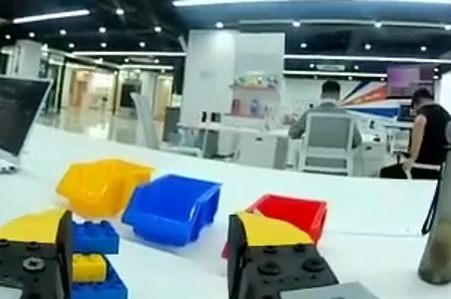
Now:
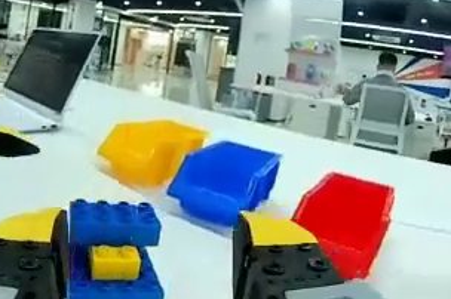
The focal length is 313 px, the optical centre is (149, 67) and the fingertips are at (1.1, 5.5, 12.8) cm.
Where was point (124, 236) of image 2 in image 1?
[90, 247]
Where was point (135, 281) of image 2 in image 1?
[103, 282]
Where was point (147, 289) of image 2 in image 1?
[113, 287]
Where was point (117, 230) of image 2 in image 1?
[85, 242]
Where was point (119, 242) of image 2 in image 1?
[87, 251]
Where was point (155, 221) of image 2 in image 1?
[114, 234]
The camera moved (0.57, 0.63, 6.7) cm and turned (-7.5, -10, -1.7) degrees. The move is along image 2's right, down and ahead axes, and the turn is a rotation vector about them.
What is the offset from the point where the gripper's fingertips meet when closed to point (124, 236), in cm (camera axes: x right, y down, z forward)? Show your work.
Same point in image 1: (90, 247)
Lens distortion: too large to triangulate
Depth: about 19.4 cm
Right of the camera: about -1.7 cm
Down from the camera: about 11.7 cm
Offset = (right, down, depth) - fingertips = (-1.7, 11.7, 19.4) - (1.1, 5.5, 12.8) = (-2.8, 6.2, 6.6) cm
Would the fingertips close on that exact spot? no
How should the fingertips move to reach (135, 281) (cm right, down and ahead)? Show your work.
Same point in image 1: (103, 282)
Lens distortion: too large to triangulate
Depth: about 17.6 cm
Right of the camera: about -0.9 cm
Down from the camera: about 14.6 cm
Offset = (right, down, depth) - fingertips = (-0.9, 14.6, 17.6) - (1.1, 5.5, 12.8) = (-2.0, 9.1, 4.8) cm
Would the fingertips close on that exact spot? no
